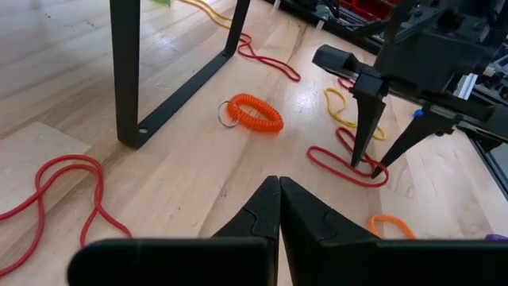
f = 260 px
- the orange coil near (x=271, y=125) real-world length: 2.3 inches
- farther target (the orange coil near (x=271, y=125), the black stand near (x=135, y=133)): the orange coil
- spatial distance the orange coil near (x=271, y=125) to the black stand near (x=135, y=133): 4.9 inches
